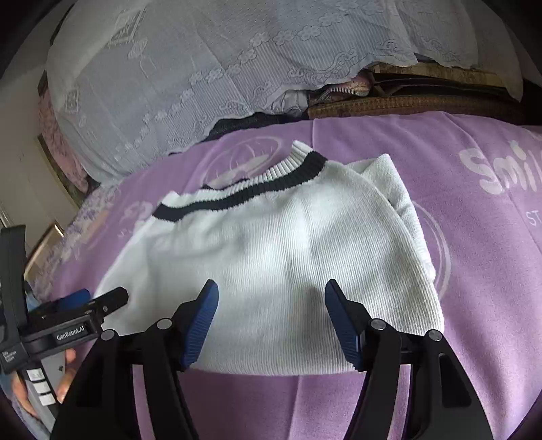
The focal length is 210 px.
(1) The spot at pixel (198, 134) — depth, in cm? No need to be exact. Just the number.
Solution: 58
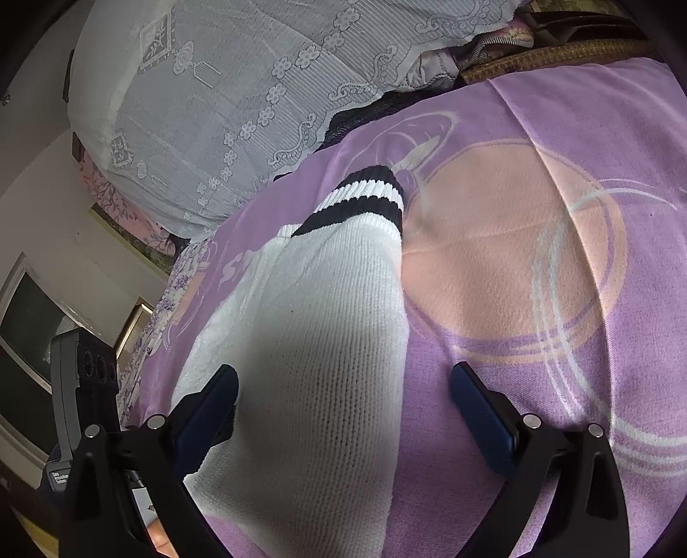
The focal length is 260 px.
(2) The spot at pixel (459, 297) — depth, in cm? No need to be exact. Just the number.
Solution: 12
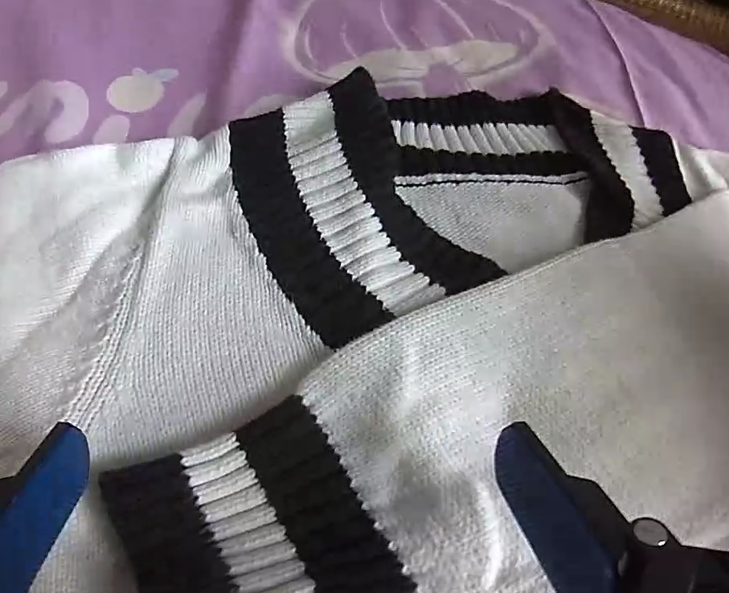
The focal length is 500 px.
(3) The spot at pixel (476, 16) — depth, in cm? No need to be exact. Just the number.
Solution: 27
